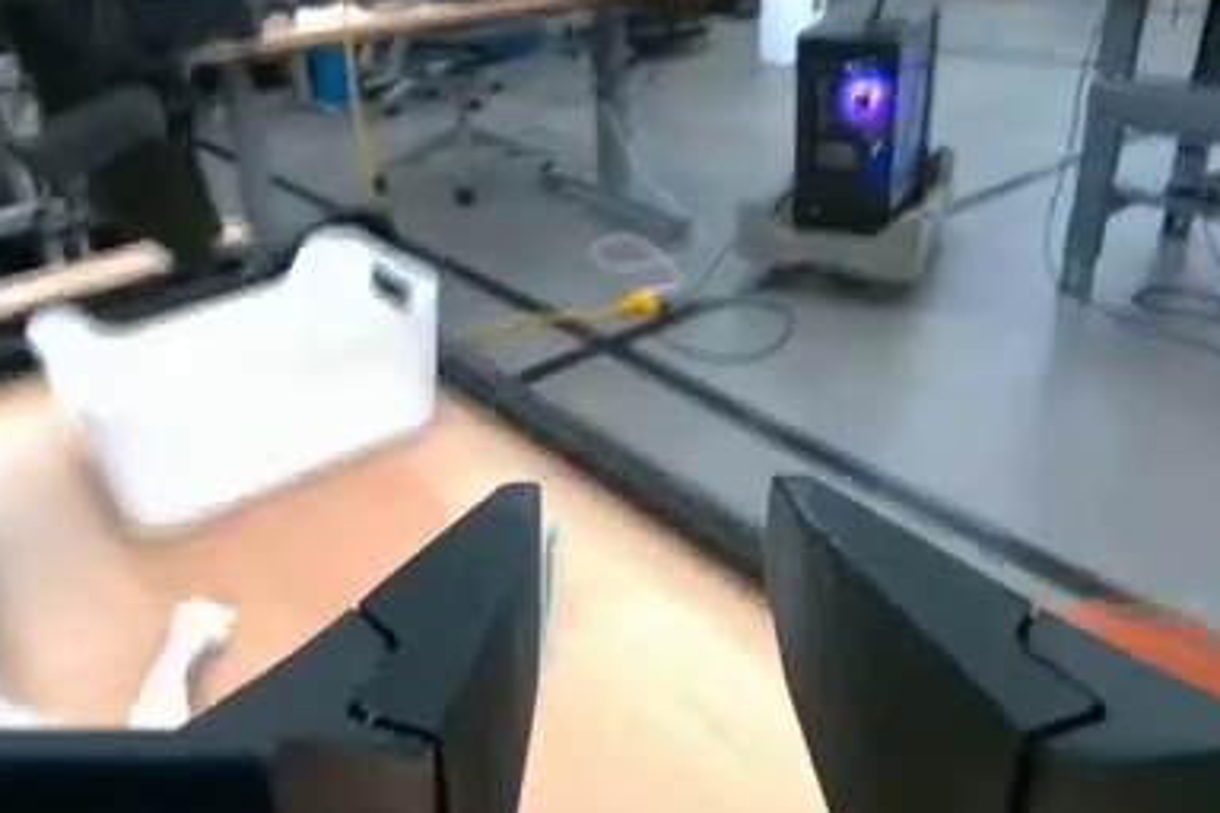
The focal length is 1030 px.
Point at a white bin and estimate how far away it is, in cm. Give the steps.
Location: (233, 395)
Endpoints: (83, 434), (436, 283)
Apparent span = √((436 - 83)² + (434 - 283)²) = 384 px
Actual span ≈ 19.9 cm
Depth = focal length · actual span / apparent span = 1030 · 19.9 / 384 = 53.4 cm
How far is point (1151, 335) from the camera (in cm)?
263.4
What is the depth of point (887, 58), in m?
2.723
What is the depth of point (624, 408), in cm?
250.7
